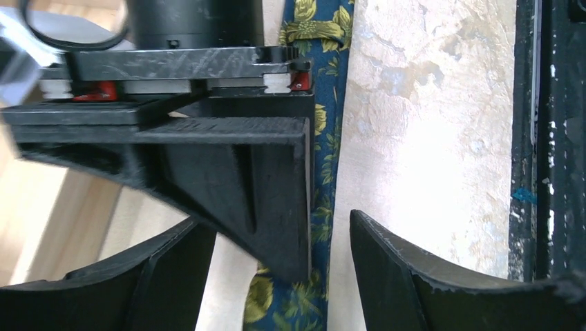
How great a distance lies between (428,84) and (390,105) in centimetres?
3.4

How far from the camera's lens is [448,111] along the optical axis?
21.8cm

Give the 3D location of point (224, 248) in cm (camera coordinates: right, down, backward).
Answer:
(-4.9, 5.5, -20.1)

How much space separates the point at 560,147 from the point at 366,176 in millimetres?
135

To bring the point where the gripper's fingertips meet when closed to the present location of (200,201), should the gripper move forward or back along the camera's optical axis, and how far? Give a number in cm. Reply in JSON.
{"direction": "back", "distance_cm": 2.9}

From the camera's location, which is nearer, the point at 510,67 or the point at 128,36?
the point at 128,36

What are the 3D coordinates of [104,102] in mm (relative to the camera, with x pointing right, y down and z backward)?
(-69, -23, -105)

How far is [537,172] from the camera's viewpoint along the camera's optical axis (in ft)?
0.685

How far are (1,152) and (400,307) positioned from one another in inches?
11.52

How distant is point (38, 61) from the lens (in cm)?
12.6

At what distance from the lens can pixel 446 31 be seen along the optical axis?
23.4 centimetres

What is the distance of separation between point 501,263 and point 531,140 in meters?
0.094

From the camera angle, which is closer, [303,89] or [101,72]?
[101,72]

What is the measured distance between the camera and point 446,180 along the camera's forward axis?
0.206 meters

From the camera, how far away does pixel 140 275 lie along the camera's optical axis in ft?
0.249

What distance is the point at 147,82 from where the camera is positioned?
11.3 centimetres

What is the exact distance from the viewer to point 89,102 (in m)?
0.105

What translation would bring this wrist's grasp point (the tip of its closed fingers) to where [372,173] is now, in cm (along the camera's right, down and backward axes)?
(6.0, -2.0, -6.1)

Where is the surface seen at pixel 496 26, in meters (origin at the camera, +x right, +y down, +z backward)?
(0.158, -0.111, -0.234)

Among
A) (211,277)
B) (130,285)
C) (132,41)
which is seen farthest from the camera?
(211,277)

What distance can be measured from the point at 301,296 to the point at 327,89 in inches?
5.40

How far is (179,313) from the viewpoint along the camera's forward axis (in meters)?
0.100

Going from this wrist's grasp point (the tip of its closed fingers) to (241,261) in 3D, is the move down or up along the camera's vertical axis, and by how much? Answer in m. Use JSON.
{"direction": "down", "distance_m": 0.039}

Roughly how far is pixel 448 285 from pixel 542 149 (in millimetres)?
210

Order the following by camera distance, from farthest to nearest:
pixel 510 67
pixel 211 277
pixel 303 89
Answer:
pixel 510 67, pixel 211 277, pixel 303 89

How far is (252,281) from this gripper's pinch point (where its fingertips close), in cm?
4.3

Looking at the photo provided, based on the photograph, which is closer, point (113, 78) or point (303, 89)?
point (113, 78)
